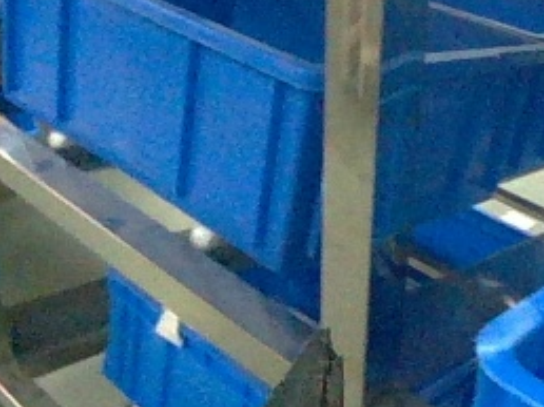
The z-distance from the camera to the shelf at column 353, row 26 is 430 millimetres.
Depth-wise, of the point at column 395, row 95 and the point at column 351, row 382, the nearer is the point at column 395, row 95.
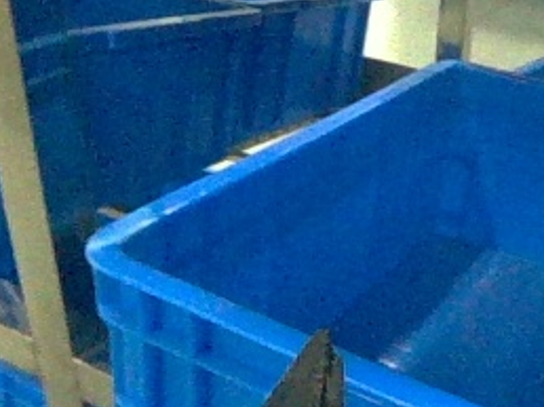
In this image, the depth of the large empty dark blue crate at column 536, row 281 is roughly 695 millimetres.
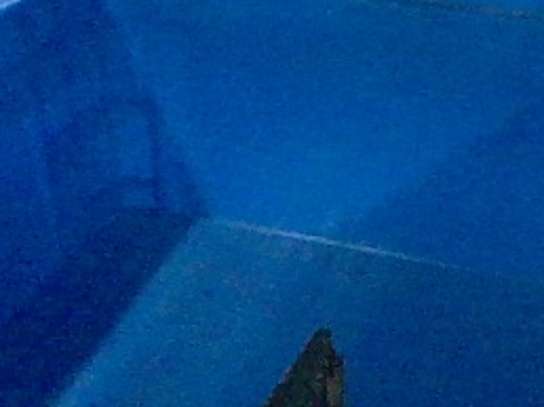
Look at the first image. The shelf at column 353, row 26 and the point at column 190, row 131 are 304 millimetres apart.
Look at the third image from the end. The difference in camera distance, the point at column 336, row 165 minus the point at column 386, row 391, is -84 millimetres.
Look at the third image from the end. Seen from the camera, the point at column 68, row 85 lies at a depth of 842 millimetres.
